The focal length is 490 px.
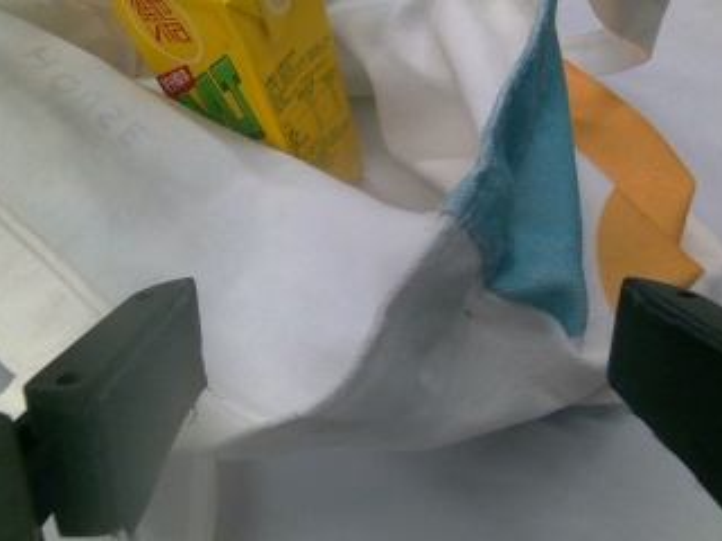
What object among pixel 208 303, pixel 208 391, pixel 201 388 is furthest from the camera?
pixel 208 303

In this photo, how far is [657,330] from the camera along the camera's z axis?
78 mm

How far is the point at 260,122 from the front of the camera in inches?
6.68

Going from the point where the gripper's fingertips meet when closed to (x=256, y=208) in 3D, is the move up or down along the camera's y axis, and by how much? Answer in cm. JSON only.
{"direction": "up", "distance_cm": 2.7}

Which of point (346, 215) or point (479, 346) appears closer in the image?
point (479, 346)

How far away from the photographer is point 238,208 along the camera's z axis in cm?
16.7

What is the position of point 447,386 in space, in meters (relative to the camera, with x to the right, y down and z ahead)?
(0.020, 0.026, 0.110)

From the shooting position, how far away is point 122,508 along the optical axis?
65mm

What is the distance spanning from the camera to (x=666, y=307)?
0.078m

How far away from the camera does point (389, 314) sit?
8.7 centimetres

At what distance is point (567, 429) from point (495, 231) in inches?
3.84

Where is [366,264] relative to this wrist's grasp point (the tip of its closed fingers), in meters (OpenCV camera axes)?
(-0.007, -0.008, 0.034)

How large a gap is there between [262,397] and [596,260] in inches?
3.89

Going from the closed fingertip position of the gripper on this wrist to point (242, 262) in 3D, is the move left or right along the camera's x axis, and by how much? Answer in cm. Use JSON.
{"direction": "left", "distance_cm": 4.7}

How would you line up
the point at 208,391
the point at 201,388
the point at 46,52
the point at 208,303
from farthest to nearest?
the point at 46,52 > the point at 208,303 > the point at 208,391 > the point at 201,388

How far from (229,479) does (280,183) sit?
102 mm

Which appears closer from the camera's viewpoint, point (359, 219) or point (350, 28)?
point (359, 219)

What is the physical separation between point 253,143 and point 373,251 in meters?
0.064

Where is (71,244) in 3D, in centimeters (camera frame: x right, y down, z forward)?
(-9.0, -0.8, 15.1)

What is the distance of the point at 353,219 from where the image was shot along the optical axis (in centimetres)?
15.5

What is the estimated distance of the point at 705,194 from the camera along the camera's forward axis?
212 millimetres

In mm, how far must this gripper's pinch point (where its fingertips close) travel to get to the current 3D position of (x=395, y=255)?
35

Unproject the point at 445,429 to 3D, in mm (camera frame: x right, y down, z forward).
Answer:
(20, 37, 115)

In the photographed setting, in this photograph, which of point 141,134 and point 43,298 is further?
point 141,134

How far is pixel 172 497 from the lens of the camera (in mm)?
164

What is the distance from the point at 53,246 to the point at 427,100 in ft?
0.447

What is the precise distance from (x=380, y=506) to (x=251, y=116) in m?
0.136
